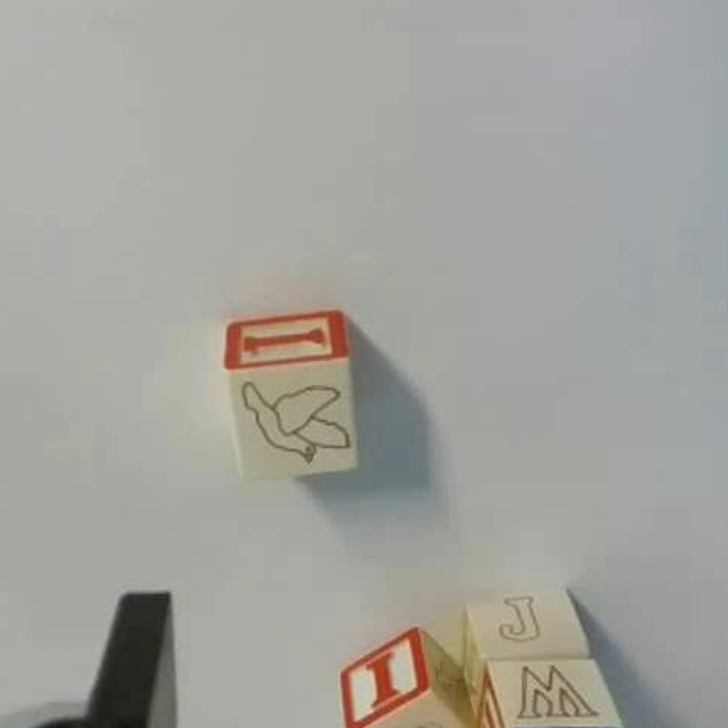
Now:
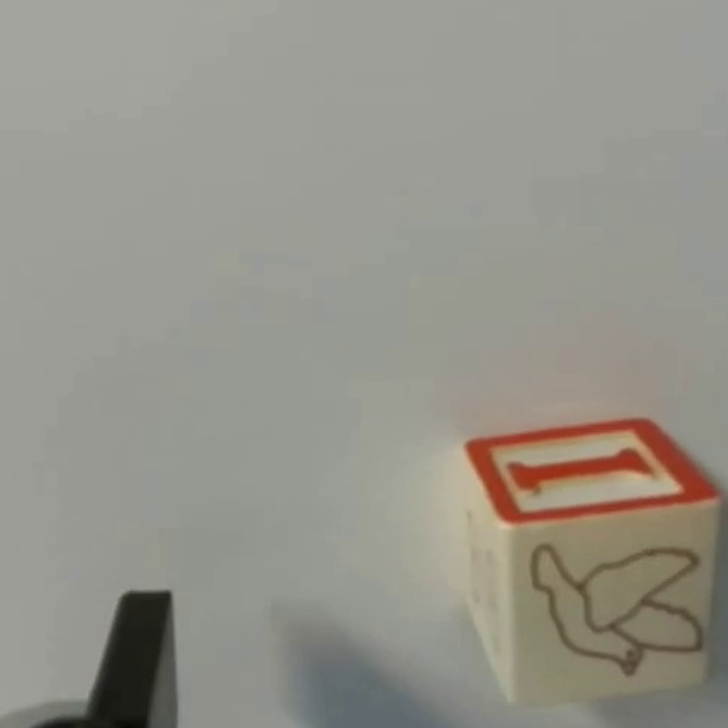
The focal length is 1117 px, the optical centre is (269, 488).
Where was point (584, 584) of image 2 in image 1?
[274, 406]
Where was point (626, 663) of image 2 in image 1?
[306, 454]
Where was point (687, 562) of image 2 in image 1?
[333, 394]
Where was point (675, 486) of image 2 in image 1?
[329, 350]
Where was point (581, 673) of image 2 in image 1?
[280, 460]
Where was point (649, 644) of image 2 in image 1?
[318, 444]
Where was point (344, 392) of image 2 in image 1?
[160, 280]
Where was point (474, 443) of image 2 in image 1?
[233, 325]
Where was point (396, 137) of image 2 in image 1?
[195, 132]
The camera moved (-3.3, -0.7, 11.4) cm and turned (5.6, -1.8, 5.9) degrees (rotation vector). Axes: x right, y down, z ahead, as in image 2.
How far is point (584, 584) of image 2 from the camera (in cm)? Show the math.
Match in image 1: (274, 406)
Lens distortion: small
Corrected for the turn = (274, 406) rotated by (-5.6, 1.8, -5.9) degrees = (306, 513)
Shift in x = 306 - 584 = -278 px
Pixels from centre = 306 - 269 = 37 px
Depth = (focal length · move right - pixels from centre · move ahead) / shift = (1117 · (-3.3) - 37 · 11.4) / (-278) = (-3686.1 - 421.8) / (-278) = -4107.9 / (-278) = 14.8 cm
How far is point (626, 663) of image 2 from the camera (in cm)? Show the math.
Match in image 1: (306, 454)
Lens distortion: small
Corrected for the turn = (306, 454) rotated by (-5.6, 1.8, -5.9) degrees = (343, 558)
Shift in x = 343 - 626 = -283 px
Pixels from centre = 343 - 269 = 74 px
Depth = (focal length · move right - pixels from centre · move ahead) / shift = (1117 · (-3.3) - 74 · 11.4) / (-283) = (-3686.1 - 843.6) / (-283) = -4529.7 / (-283) = 16.0 cm
